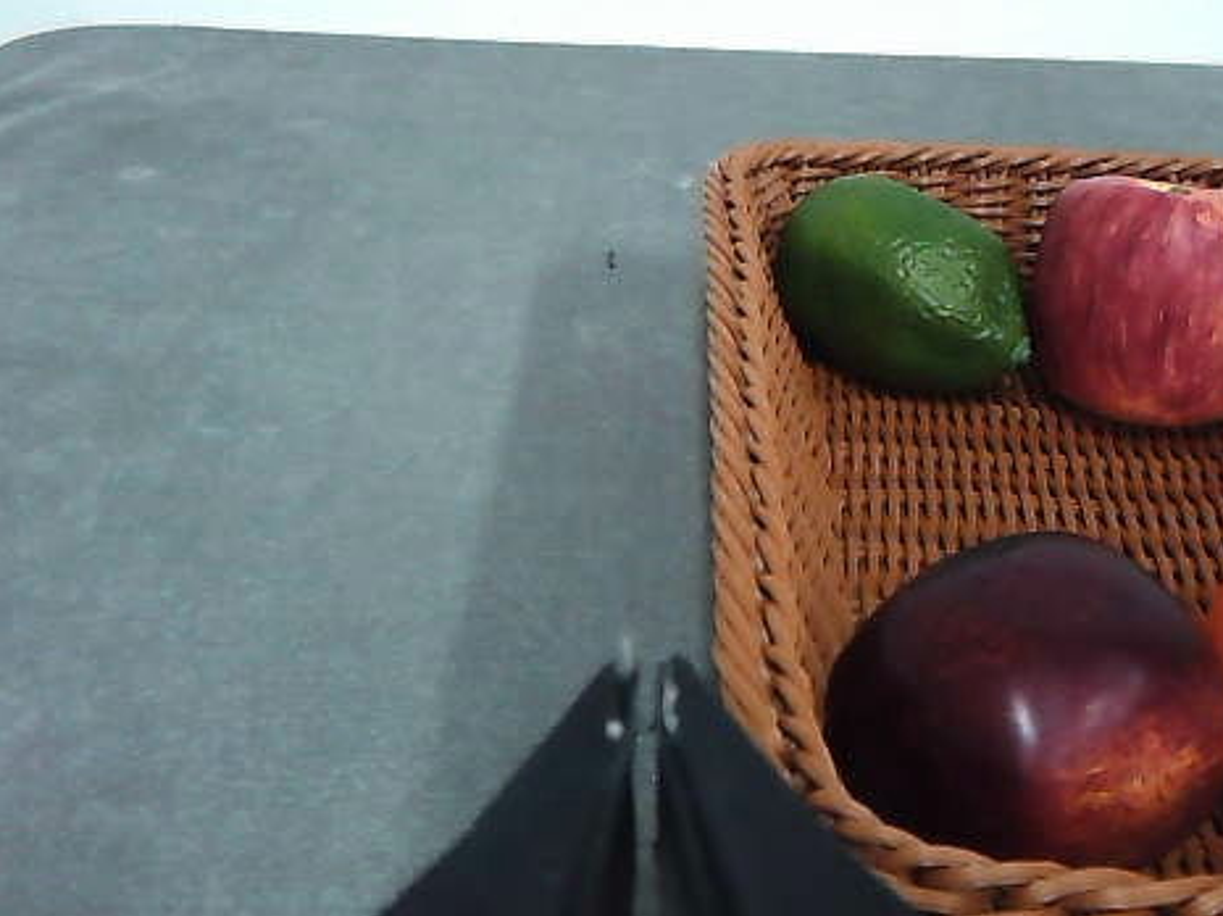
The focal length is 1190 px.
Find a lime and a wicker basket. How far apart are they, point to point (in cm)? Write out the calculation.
Lime: pixel (900, 282), depth: about 34.4 cm
Wicker basket: pixel (795, 572), depth: about 22.8 cm
Difference in the image plane: about 8.0 cm
Depth difference = 34.4 - 22.8 = 11.6 cm
Total distance = sqrt(difference in the image plane^2 + depth difference^2) = sqrt(8.0^2 + 11.6^2) = 14.1 cm
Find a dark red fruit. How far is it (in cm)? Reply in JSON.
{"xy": [1032, 701], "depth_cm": 19.4}
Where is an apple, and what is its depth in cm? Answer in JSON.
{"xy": [1169, 296], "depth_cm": 32.1}
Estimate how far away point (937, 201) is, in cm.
36.5
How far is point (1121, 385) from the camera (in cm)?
33.6
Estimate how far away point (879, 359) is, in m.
0.36
